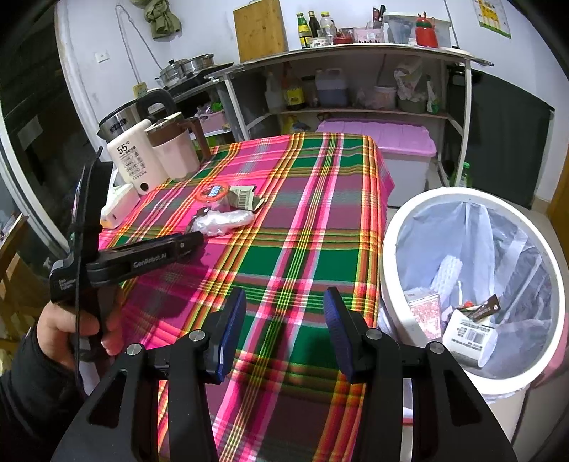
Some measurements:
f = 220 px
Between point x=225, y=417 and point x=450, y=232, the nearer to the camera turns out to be point x=225, y=417.
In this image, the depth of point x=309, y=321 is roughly sixteen centimetres.
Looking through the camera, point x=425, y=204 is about twenty-one centimetres away.
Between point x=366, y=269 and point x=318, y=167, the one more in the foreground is point x=366, y=269.
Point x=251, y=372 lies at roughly fourteen centimetres from the camera.
